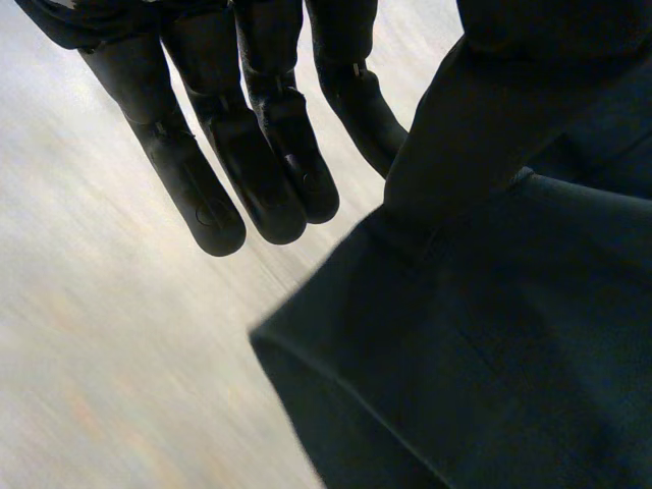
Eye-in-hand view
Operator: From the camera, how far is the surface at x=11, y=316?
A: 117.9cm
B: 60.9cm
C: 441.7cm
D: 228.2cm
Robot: B
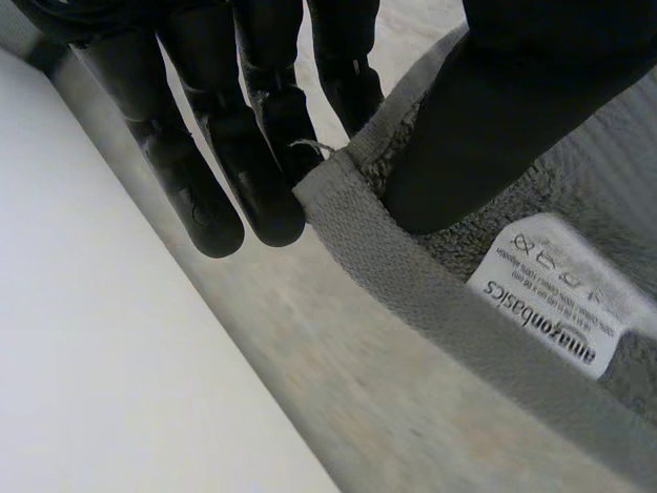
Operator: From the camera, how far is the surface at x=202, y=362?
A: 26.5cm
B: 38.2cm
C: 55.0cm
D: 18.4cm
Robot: C
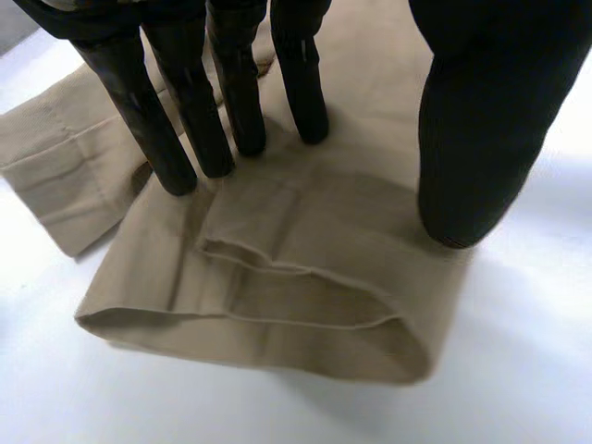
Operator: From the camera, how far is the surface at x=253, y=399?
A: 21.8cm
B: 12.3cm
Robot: A
